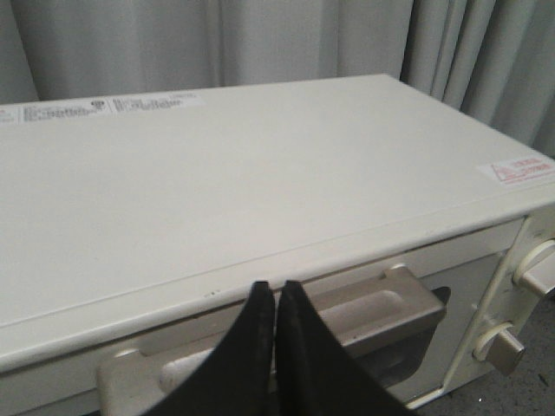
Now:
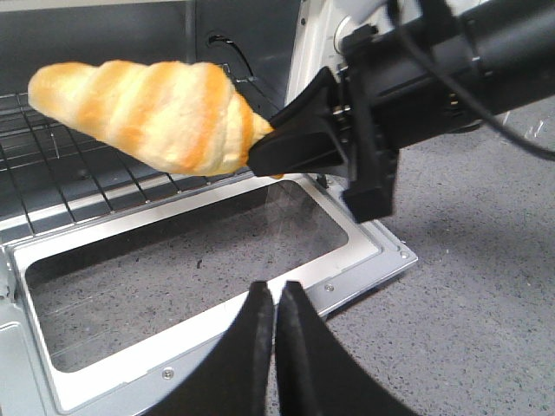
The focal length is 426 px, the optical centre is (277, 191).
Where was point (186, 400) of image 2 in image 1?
on the gripper
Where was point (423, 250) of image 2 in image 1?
out of view
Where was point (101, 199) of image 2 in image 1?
out of view
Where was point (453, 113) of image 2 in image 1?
moved
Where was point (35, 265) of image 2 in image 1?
out of view
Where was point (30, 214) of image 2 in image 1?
out of view
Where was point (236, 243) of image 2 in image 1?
out of view
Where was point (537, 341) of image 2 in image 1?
out of view
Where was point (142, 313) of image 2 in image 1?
out of view
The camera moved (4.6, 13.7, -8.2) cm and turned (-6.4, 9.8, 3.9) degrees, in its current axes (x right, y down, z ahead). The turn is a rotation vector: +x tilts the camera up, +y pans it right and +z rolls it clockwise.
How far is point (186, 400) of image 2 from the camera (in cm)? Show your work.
Same point in image 1: it moves with the camera, so can't triangulate
Depth by eye ~ 6.3 cm
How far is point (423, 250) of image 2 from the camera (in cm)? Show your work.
Same point in image 1: out of view, so can't triangulate
Depth by eye ~ 39.3 cm
